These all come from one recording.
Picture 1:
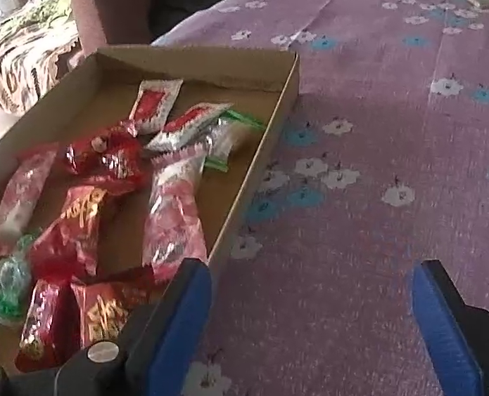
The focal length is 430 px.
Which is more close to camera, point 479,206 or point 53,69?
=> The closer one is point 479,206.
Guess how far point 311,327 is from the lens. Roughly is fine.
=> Estimated at 201 mm.
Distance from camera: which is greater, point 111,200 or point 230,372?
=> Point 111,200 is further away.
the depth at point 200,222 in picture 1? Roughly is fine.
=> Estimated at 261 mm.
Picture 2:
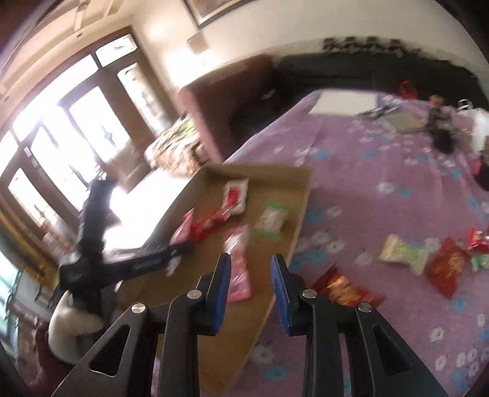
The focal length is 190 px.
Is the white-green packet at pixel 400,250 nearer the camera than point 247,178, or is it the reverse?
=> Pretty sure it's the white-green packet at pixel 400,250.
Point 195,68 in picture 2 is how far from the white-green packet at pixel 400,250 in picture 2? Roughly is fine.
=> I get 2866 mm.
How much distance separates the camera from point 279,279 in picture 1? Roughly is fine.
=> Around 226 mm.
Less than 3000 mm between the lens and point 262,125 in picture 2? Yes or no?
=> yes
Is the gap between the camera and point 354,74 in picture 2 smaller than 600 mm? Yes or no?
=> no
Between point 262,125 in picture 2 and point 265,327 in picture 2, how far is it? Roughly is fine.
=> Around 1285 mm, point to point.
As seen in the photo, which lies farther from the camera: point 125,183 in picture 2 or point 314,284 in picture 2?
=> Point 125,183 in picture 2, it's more distant.
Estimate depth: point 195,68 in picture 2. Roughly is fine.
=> It's roughly 1983 mm from the lens.
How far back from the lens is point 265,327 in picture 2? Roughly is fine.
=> Somewhere near 171 mm.
